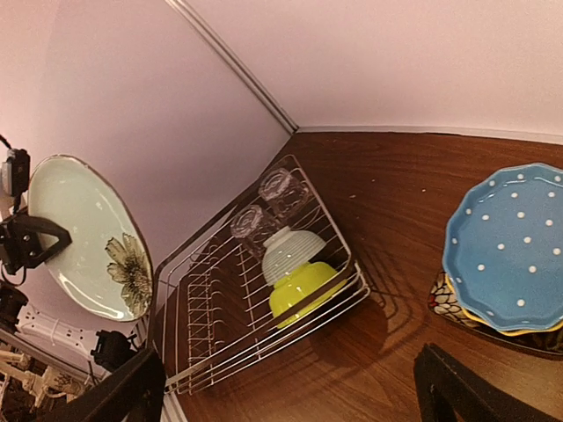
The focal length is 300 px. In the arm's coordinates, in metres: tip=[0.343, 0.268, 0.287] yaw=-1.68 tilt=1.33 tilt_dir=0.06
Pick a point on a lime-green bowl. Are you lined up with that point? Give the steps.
Lime-green bowl: pixel (308, 277)
Spot straight below the gripper: (441, 416)
Gap right in the image ≈ -0.092 m
Gap up in the image ≈ 0.180 m
Image right, in the arm's axes = (cos(yaw), sin(yaw)) = (cos(-1.68), sin(-1.68)) = (-0.109, -0.994)
Image up, in the arm's axes = (-sin(yaw), cos(yaw)) = (0.994, -0.109)
Move = gap right × image right + gap up × image up = -0.092 × (-0.109, -0.994) + 0.180 × (0.994, -0.109) = (0.189, 0.072) m
Target = tip + move = (0.343, 0.268) + (0.189, 0.072) = (0.532, 0.340) m
Distance to move = √(0.189² + 0.072²) = 0.202 m
Lined up (within 0.02 m)? 0.202 ≥ 0.02, so no
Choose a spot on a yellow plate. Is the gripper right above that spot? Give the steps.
Yellow plate: pixel (468, 314)
Spot straight below the gripper: (441, 416)
Gap right in the image ≈ 0.062 m
Gap up in the image ≈ 0.089 m
Image right, in the arm's axes = (cos(yaw), sin(yaw)) = (cos(-1.68), sin(-1.68)) = (-0.109, -0.994)
Image up, in the arm's axes = (-sin(yaw), cos(yaw)) = (0.994, -0.109)
Move = gap right × image right + gap up × image up = 0.062 × (-0.109, -0.994) + 0.089 × (0.994, -0.109) = (0.082, -0.071) m
Target = tip + move = (0.343, 0.268) + (0.082, -0.071) = (0.425, 0.197) m
Distance to move = √(0.082² + (-0.071)²) = 0.108 m
Lined up (within 0.02 m)? 0.108 ≥ 0.02, so no
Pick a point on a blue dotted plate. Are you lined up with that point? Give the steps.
Blue dotted plate: pixel (503, 257)
Spot straight below the gripper: (441, 416)
Gap right in the image ≈ 0.123 m
Gap up in the image ≈ 0.130 m
Image right, in the arm's axes = (cos(yaw), sin(yaw)) = (cos(-1.68), sin(-1.68)) = (-0.109, -0.994)
Image up, in the arm's axes = (-sin(yaw), cos(yaw)) = (0.994, -0.109)
Move = gap right × image right + gap up × image up = 0.123 × (-0.109, -0.994) + 0.130 × (0.994, -0.109) = (0.116, -0.136) m
Target = tip + move = (0.343, 0.268) + (0.116, -0.136) = (0.459, 0.132) m
Distance to move = √(0.116² + (-0.136)²) = 0.179 m
Lined up (within 0.02 m)? 0.179 ≥ 0.02, so no
